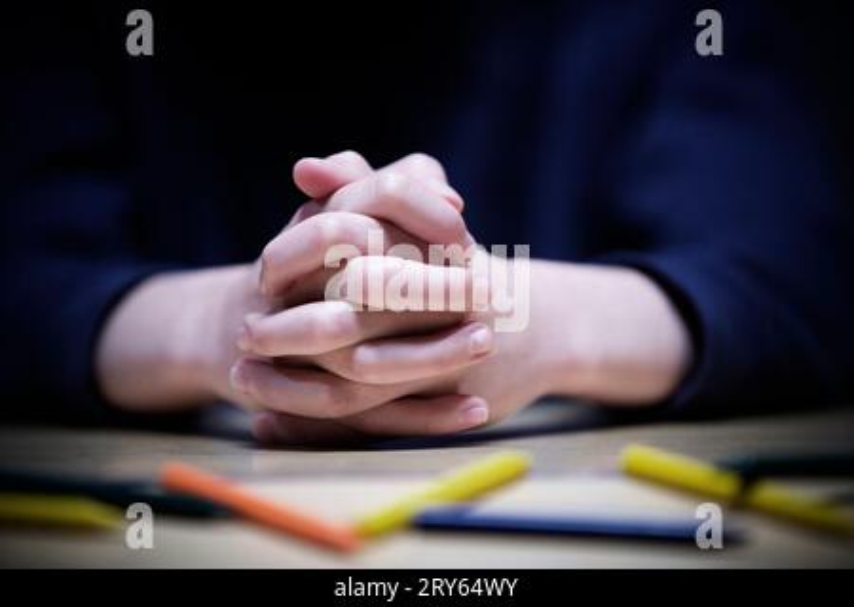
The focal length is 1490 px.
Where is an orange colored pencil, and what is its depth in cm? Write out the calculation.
Position in the image: (257, 507)
Edge pixels: (162, 471), (359, 545)
Size in the image = √((359 - 162)² + (545 - 471)²) = 210 px
Physical size ≈ 7.9 cm
Distance from the camera = focal length · physical size / size in the image = 1490 · 7.9 / 210 = 56.1 cm
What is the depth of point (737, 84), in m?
0.84
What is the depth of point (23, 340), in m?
0.80
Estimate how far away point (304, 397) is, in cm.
67.0
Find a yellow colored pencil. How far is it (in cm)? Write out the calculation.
Position in the image: (446, 492)
Edge pixels: (357, 530), (528, 458)
Size in the image = √((528 - 357)² + (530 - 458)²) = 186 px
Physical size ≈ 7.3 cm
Distance from the camera = focal length · physical size / size in the image = 1490 · 7.3 / 186 = 58.5 cm
